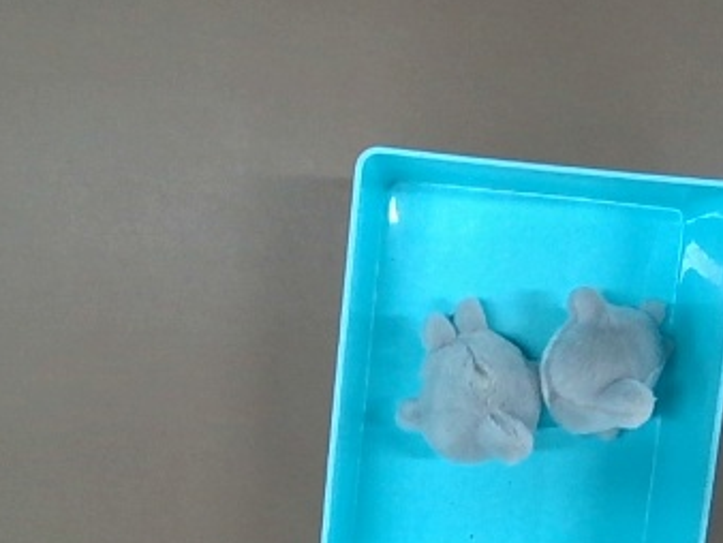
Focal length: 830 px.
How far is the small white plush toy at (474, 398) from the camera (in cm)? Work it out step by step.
Physical span ~ 9.1 cm
Edge pixels: (455, 460), (495, 334)
Span in the image = sqrt((495 - 455)**2 + (460 - 334)**2) = 132 px
Depth = focal length * physical span / span in the image = 830 * 9.1 / 132 = 57.2 cm
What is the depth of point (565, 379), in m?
0.54
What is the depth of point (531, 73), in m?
0.60
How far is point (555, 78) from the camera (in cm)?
59.7
